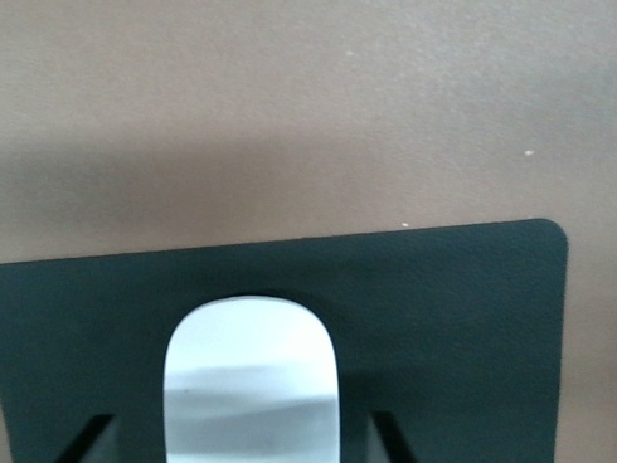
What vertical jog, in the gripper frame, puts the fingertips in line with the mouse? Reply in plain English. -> Approximately 0.8 inches up.
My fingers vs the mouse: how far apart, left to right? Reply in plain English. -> I'd say 0.1 inches right.
